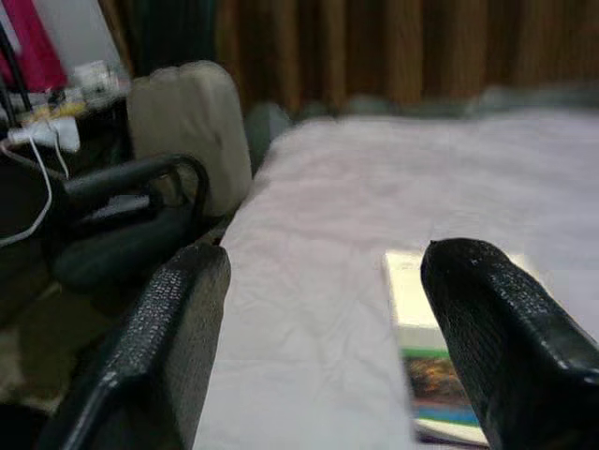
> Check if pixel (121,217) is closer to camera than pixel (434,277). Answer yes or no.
No.
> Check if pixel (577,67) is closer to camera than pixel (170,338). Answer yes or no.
No.
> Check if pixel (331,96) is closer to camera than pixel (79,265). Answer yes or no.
No.
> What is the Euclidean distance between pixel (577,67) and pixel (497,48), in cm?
19.6
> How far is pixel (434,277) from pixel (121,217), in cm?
93.8
